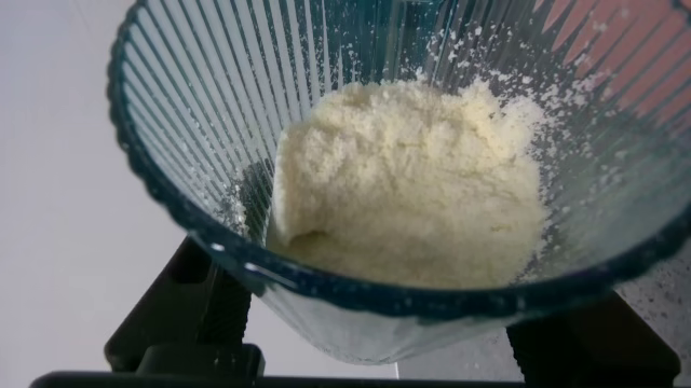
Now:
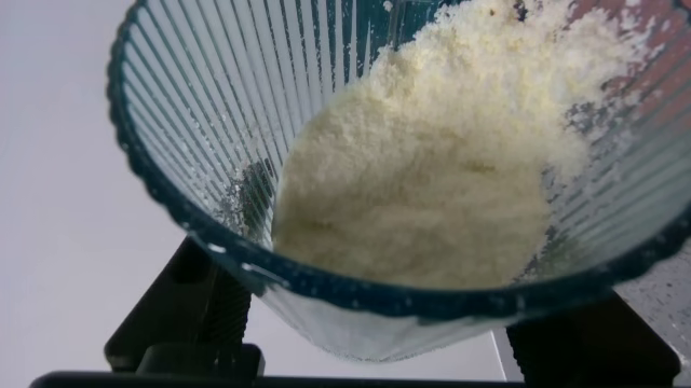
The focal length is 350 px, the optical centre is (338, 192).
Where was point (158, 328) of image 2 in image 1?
on the gripper
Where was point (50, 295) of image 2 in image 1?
out of view
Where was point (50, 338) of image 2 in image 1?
out of view
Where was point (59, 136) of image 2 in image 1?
out of view
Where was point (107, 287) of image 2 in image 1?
out of view
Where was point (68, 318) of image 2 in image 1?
out of view
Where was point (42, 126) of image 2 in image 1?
out of view
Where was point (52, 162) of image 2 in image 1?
out of view
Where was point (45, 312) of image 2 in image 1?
out of view
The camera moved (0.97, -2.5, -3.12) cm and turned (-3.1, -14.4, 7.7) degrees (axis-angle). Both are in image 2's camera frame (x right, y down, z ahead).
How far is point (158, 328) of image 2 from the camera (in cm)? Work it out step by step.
Same point in image 1: it moves with the camera, so can't triangulate
Estimated depth ≈ 7.0 cm
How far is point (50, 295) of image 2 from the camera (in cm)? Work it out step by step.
Same point in image 1: out of view, so can't triangulate
Estimated depth ≈ 36.4 cm
